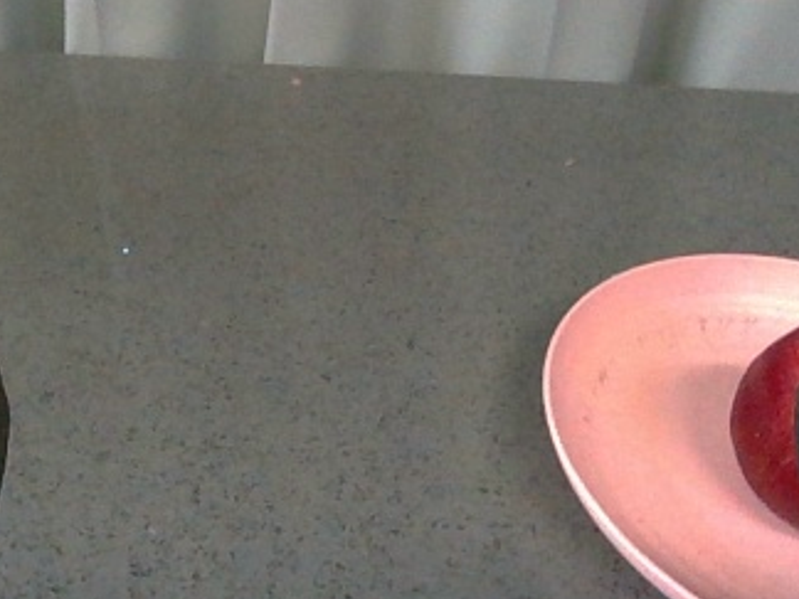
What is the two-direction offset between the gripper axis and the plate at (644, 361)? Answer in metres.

Move the gripper 0.150 metres right and 0.224 metres down.

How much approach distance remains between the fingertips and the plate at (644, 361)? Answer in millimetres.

Close to 275 millimetres.

